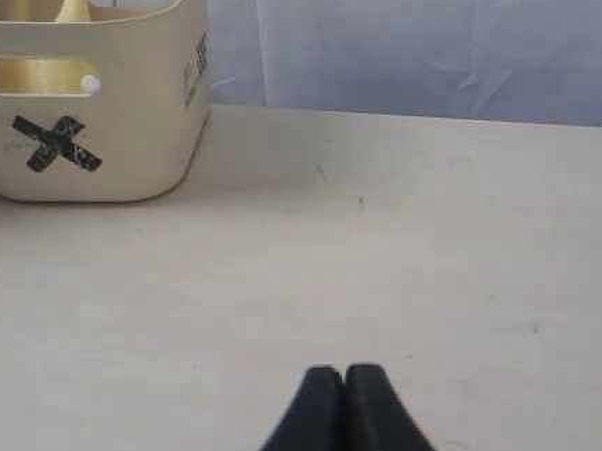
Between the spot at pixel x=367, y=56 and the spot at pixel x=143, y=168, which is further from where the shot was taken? The spot at pixel x=367, y=56.
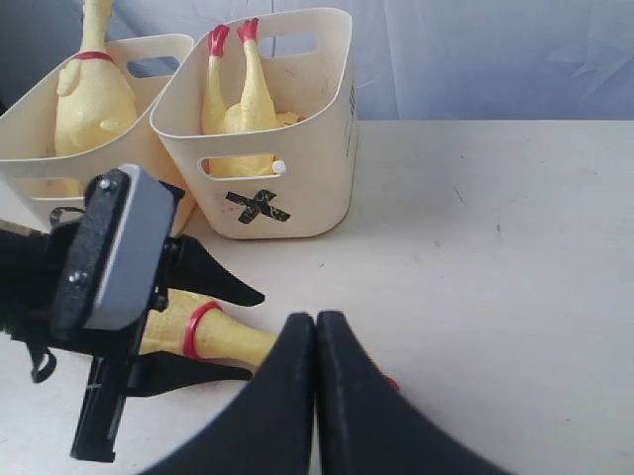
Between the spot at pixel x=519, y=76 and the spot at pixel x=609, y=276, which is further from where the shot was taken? The spot at pixel x=519, y=76.
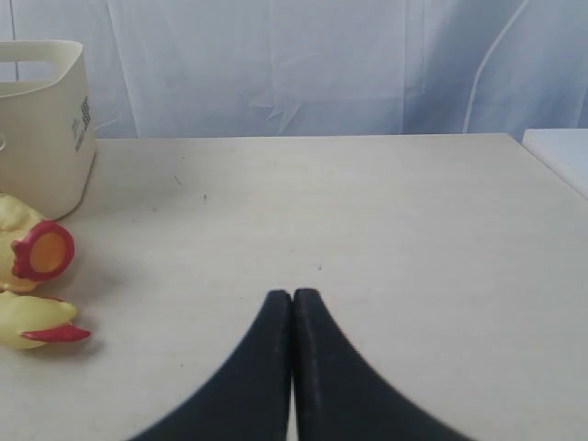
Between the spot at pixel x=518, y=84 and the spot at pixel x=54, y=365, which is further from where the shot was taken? The spot at pixel x=518, y=84.
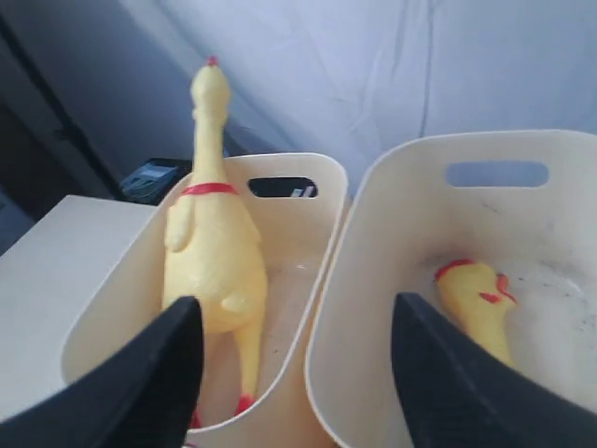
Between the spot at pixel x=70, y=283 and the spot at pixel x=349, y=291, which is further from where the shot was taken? The spot at pixel x=70, y=283.
